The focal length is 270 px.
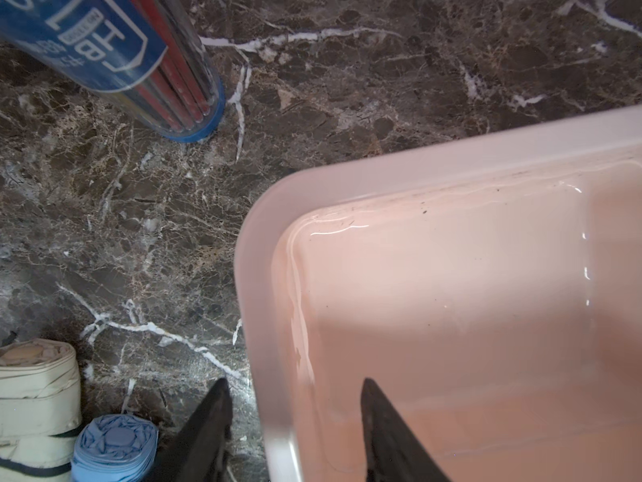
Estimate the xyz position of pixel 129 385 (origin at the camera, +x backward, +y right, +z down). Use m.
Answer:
(-0.226, -0.173, 0.122)

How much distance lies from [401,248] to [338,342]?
9.2 centimetres

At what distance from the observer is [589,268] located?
0.839 feet

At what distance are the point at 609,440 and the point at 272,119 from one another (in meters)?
0.347

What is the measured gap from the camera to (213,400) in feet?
0.253

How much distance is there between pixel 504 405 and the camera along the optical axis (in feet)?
0.815

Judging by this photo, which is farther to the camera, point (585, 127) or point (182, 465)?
point (585, 127)

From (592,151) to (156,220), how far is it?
27.5 cm

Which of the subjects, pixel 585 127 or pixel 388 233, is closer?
pixel 585 127

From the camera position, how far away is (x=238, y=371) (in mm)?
235

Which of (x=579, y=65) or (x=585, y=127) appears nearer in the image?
(x=585, y=127)

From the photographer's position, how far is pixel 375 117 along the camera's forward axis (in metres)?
0.230

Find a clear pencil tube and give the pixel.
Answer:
(152,62)

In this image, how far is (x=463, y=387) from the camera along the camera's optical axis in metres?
0.251

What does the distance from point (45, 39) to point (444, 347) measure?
29.7 centimetres

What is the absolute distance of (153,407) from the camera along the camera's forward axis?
9.05 inches

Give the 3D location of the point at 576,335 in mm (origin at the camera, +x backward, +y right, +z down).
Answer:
(-260, 221, 77)

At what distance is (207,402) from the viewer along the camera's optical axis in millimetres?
76
